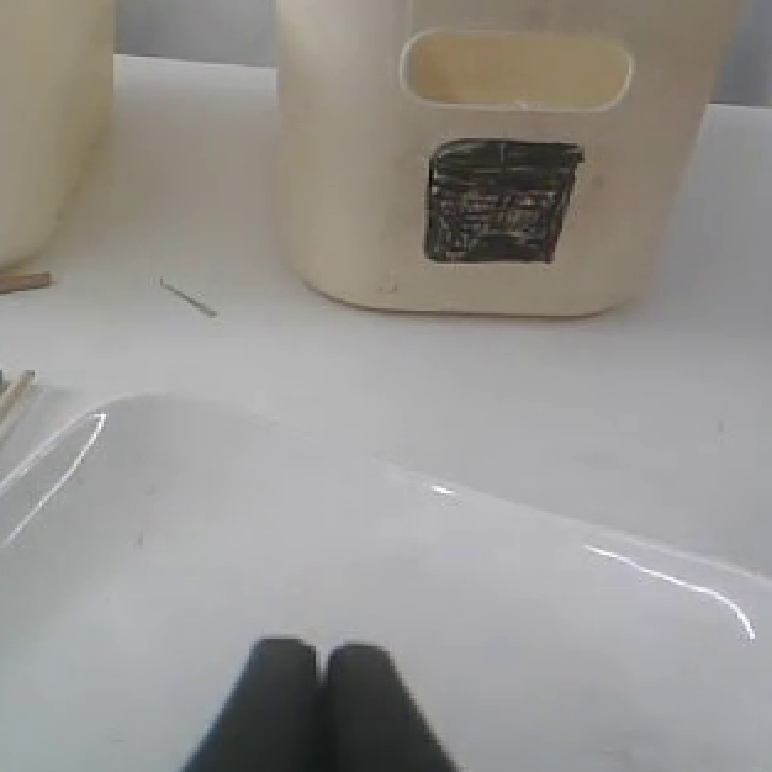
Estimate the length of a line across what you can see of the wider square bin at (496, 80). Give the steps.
Actual span ~ 16.2 cm
Opposite edges: (279, 86), (711, 86)
Apparent span = 711 - 279 = 432 px
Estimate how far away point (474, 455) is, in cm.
43.6
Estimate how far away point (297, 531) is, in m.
0.385
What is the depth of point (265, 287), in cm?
52.4
